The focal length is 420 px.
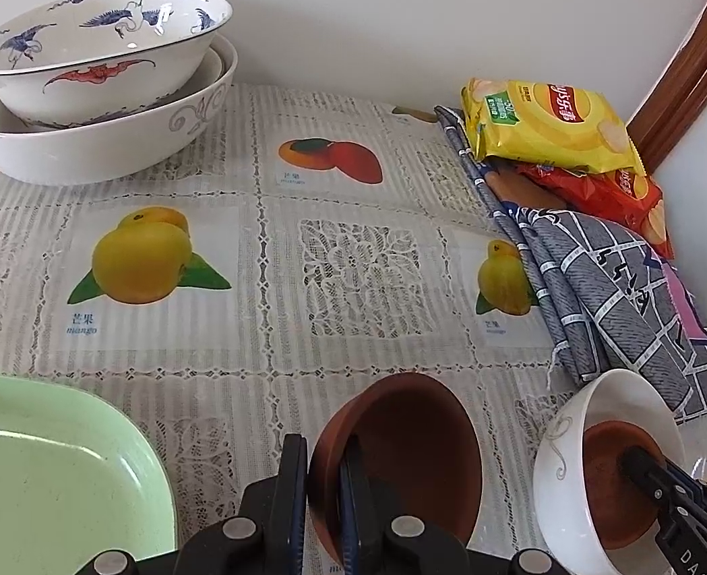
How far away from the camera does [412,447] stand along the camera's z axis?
133 mm

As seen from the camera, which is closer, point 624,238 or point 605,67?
point 624,238

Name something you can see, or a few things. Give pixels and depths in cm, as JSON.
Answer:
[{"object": "stacked porcelain bowls", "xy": [97, 82], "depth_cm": 16.7}, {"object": "green plate", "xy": [8, 520], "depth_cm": 10.3}, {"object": "white bowl", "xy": [567, 454], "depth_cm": 16.3}, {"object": "table", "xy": [259, 292], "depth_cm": 22.1}]

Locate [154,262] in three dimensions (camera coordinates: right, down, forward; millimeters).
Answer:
(-106, -16, 205)

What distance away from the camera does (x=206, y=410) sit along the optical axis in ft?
0.574

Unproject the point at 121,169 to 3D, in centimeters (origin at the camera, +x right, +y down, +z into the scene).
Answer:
(-13.3, -7.4, 21.0)

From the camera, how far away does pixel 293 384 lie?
0.647ft

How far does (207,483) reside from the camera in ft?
0.510

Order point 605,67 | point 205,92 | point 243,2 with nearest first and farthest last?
point 205,92
point 243,2
point 605,67

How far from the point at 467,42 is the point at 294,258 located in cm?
33.3

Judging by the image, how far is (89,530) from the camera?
115 millimetres

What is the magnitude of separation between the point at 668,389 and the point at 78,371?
1.107 feet

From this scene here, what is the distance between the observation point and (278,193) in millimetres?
269

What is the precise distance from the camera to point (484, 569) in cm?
6.3

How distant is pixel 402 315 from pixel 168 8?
29.8 cm

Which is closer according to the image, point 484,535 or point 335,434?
point 335,434

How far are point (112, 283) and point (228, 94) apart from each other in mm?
227

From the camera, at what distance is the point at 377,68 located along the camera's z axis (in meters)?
0.393
